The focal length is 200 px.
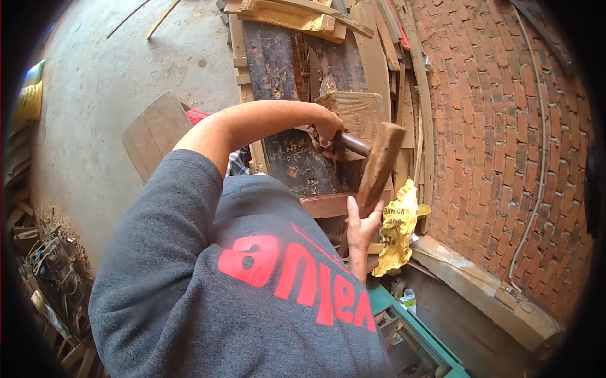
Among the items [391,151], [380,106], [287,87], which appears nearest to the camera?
[391,151]

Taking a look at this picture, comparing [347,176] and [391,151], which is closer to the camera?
[391,151]

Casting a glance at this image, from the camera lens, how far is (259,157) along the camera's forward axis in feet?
2.049

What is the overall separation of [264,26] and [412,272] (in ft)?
7.756

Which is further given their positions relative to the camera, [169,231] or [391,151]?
[391,151]

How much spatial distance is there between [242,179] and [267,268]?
25.5 centimetres

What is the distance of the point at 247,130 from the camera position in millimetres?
232

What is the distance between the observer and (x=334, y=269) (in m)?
0.216

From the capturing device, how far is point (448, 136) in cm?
108.0

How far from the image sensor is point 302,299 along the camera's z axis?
6.13 inches

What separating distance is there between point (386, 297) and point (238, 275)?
1.818 meters

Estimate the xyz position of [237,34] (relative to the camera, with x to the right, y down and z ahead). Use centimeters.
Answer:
(-22.5, -53.0, 47.6)

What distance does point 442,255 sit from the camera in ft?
4.111

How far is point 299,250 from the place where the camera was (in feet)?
0.605

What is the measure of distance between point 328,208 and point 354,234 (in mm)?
264

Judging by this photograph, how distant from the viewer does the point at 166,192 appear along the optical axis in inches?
4.85

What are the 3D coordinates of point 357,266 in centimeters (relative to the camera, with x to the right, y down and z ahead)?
(11.6, 16.4, 38.3)

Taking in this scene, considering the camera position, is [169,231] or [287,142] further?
[287,142]

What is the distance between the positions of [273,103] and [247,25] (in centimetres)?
44.4

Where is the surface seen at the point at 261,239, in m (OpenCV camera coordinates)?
(-0.039, 0.046, 0.174)

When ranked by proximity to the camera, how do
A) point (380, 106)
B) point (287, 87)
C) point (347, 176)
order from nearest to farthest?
point (380, 106) < point (287, 87) < point (347, 176)

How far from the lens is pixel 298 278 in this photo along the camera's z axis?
0.165 meters

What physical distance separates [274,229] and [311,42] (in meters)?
0.624
